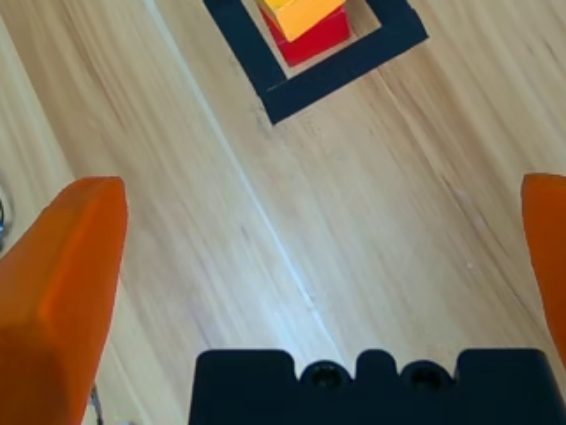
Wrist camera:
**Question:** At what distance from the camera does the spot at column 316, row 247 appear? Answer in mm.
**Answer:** 382 mm.

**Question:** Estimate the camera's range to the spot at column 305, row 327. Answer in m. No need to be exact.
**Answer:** 0.38 m.

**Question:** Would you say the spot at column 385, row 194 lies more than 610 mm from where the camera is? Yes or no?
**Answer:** No.

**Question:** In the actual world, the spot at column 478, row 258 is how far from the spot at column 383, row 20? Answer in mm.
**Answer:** 144 mm.

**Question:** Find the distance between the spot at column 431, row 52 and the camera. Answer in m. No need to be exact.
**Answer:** 0.38 m.

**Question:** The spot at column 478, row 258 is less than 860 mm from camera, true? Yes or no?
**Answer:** Yes.

